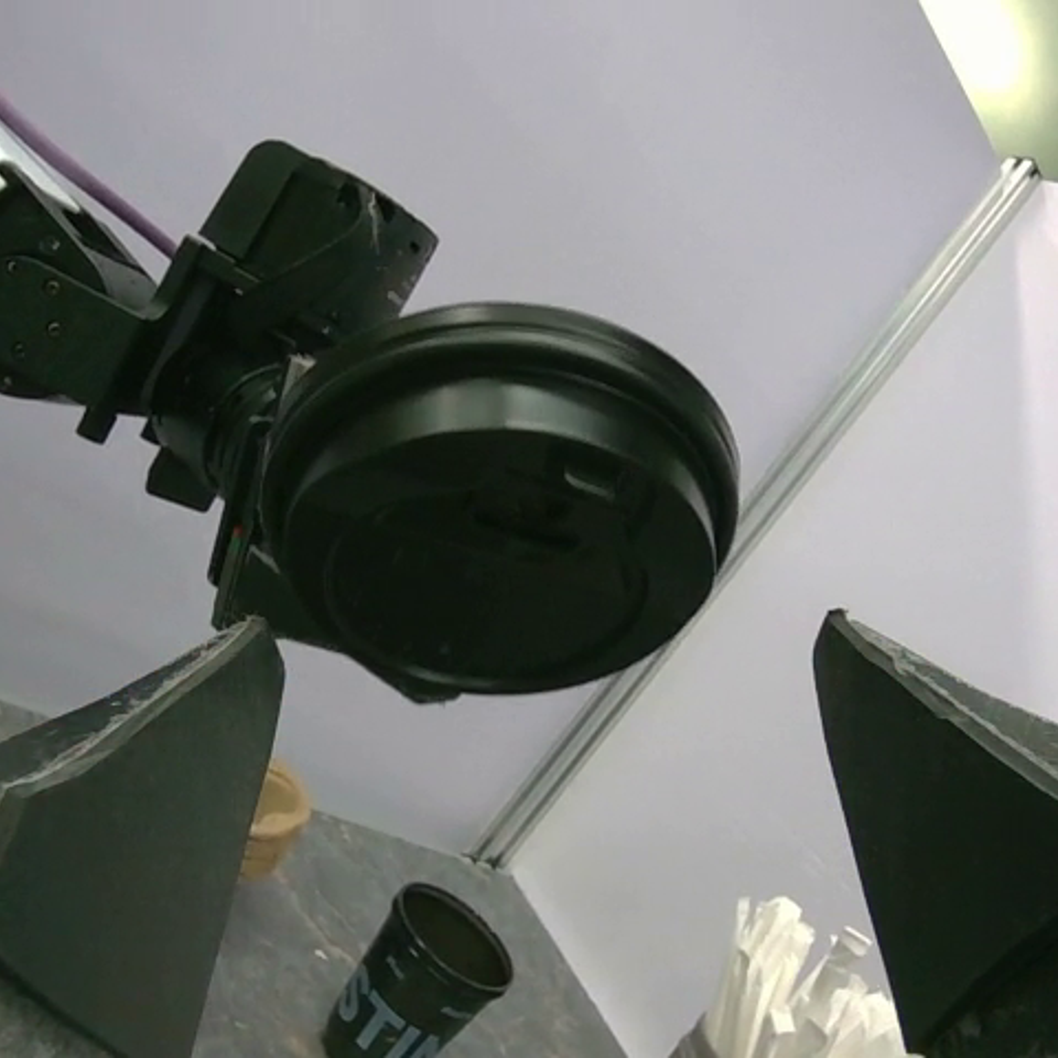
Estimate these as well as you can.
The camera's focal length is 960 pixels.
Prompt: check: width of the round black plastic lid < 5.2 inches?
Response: yes

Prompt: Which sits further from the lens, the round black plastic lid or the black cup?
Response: black cup

